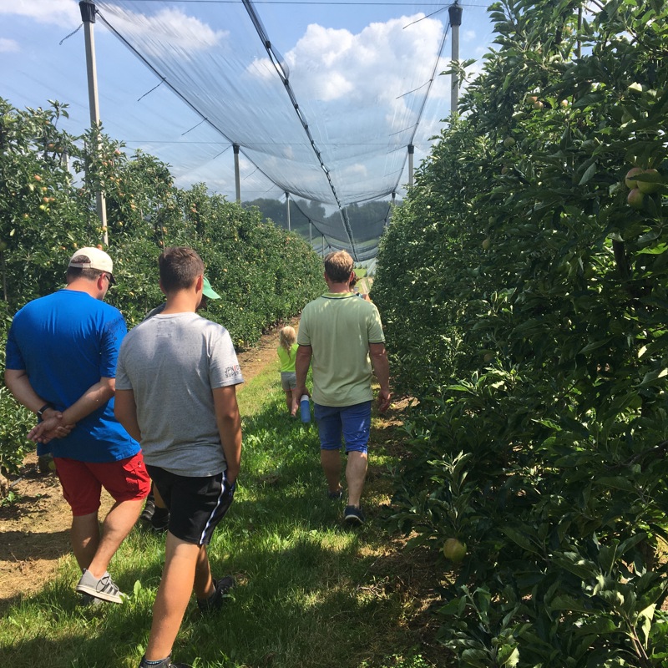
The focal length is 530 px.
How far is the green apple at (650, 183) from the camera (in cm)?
118.0
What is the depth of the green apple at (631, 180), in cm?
121.6
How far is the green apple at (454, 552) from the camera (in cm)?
189.6
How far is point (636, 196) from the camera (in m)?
1.199
